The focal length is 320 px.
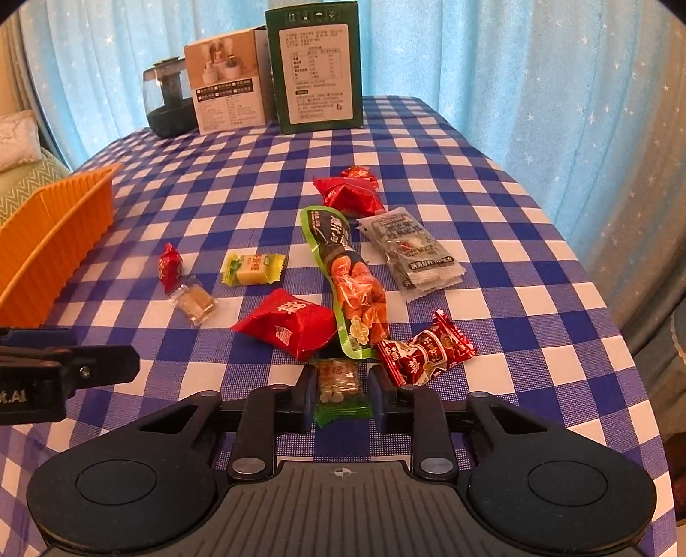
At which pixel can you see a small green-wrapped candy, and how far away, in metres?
(339, 379), 0.155 metres

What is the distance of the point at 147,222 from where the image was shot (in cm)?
30.3

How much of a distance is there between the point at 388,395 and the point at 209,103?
22.80 inches

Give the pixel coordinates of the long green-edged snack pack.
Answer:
(347, 279)

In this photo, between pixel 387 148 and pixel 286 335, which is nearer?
pixel 286 335

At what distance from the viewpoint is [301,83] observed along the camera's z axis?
0.382 metres

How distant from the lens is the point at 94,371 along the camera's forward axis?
104 mm

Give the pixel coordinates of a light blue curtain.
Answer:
[472,64]

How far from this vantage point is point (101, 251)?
278mm

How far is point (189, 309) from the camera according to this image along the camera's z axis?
0.667 feet

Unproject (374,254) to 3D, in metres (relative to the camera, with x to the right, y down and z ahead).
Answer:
(0.024, -0.032, 0.244)

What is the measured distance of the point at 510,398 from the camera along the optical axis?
15.7 cm

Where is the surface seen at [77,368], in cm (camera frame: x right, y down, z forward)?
(-10.8, 3.0, 9.6)

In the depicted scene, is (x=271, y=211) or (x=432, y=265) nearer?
(x=432, y=265)

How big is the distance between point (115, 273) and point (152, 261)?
4.4 cm

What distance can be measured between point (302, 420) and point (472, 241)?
0.718 feet

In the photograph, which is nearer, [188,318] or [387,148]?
[188,318]

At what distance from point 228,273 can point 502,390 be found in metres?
0.199

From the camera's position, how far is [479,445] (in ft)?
0.224

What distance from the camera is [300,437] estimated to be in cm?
15.2
